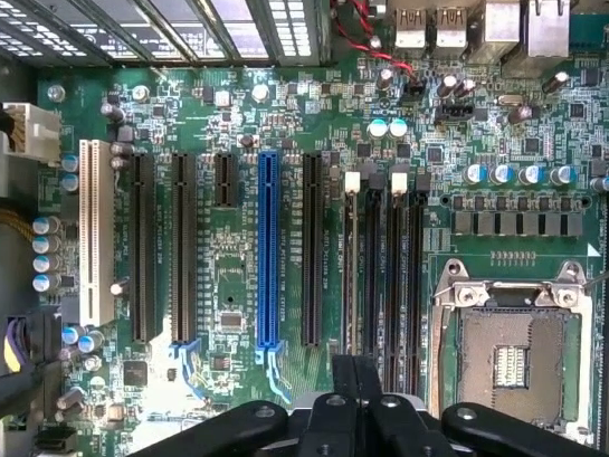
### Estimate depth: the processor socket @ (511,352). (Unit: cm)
About 20.4 cm.

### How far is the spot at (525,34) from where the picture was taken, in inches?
About 7.0 in.

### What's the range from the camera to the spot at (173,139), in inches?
About 8.5 in.

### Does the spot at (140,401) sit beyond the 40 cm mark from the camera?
No.

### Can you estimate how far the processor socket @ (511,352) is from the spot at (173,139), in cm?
About 19.2 cm.

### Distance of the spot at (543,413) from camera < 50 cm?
Yes.

